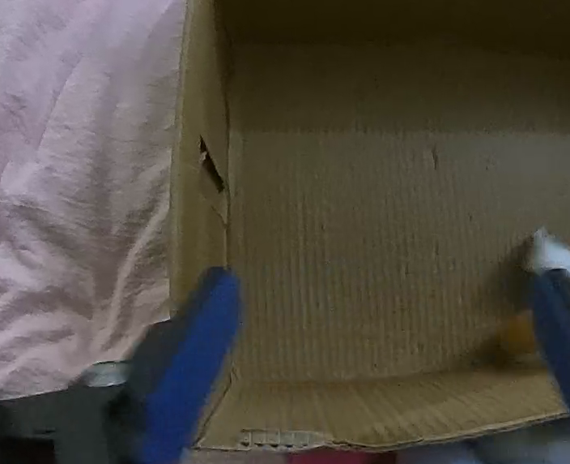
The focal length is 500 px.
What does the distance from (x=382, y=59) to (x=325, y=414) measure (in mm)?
186

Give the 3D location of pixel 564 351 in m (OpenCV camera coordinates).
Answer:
(0.054, 0.026, 0.087)

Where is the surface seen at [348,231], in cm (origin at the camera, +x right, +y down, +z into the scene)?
(3.1, 0.0, 24.2)

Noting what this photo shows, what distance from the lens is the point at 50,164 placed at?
10.70 inches

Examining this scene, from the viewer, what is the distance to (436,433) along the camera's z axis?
135 mm

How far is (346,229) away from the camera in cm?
24.2

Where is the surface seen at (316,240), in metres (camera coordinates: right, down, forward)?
(0.015, 0.004, 0.241)

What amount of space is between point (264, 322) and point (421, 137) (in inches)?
4.87

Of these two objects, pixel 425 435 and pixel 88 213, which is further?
pixel 88 213

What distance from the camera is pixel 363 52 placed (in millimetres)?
257

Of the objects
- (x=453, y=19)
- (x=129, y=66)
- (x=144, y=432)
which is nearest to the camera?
(x=144, y=432)

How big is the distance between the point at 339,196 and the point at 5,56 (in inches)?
9.42

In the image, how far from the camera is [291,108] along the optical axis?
9.94 inches

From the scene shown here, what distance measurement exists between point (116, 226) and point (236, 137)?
83 mm

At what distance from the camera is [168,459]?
7.9cm

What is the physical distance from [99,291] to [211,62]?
13.7 centimetres

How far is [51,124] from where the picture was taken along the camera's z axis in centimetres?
28.3

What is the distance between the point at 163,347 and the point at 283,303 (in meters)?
0.144

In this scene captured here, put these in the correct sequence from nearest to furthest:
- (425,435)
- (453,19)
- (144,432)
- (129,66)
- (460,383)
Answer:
1. (144,432)
2. (425,435)
3. (460,383)
4. (453,19)
5. (129,66)

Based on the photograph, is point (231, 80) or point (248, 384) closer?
point (248, 384)

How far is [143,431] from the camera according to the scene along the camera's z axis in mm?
76

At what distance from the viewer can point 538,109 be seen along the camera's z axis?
0.252 meters

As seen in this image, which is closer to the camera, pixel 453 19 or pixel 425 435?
pixel 425 435
